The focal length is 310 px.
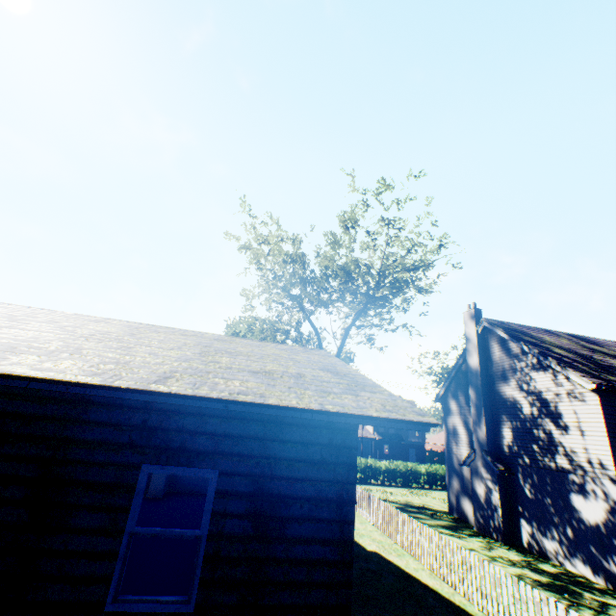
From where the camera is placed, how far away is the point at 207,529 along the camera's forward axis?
4.16 m

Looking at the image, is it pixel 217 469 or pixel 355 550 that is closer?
pixel 217 469

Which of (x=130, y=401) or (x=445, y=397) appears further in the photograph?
(x=445, y=397)

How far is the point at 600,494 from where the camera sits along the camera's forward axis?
38.2 ft

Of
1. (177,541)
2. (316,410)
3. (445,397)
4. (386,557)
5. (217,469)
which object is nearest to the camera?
(316,410)

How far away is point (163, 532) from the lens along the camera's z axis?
4.06 m

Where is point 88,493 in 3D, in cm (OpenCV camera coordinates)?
(-288, 243, 404)

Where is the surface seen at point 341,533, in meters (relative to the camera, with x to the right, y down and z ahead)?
(0.48, 3.28, 4.48)

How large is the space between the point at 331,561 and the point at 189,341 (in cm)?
535

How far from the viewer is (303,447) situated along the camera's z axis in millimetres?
4762

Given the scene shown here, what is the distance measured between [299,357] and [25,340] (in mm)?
5257

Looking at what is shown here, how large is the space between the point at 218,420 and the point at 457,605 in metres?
9.55

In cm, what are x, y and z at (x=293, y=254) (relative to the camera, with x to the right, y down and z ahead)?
(-113, -405, 2338)

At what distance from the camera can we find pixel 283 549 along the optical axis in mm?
4273

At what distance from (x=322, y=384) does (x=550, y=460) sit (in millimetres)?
14638

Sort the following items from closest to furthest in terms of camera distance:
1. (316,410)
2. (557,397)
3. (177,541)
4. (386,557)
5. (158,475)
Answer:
(316,410) < (177,541) < (386,557) < (158,475) < (557,397)

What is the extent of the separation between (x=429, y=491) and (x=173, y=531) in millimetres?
28886

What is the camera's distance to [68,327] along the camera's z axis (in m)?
6.65

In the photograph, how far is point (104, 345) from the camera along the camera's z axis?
5.41 meters

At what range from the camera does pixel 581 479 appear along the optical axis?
1232cm

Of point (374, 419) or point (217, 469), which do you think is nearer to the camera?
point (374, 419)

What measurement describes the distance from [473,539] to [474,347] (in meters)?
9.74

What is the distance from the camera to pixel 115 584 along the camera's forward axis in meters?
3.80
